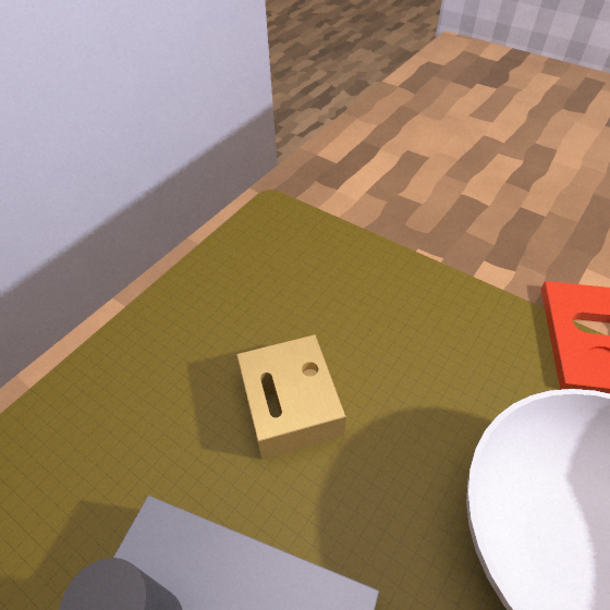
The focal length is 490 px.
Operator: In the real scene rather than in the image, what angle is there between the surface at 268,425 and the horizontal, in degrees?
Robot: 0
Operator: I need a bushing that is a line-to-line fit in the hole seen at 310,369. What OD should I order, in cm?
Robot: 1
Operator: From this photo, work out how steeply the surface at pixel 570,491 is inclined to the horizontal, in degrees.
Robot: 9
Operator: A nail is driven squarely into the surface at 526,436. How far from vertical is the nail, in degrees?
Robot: 60
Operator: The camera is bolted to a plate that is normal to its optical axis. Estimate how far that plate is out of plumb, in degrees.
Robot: 51
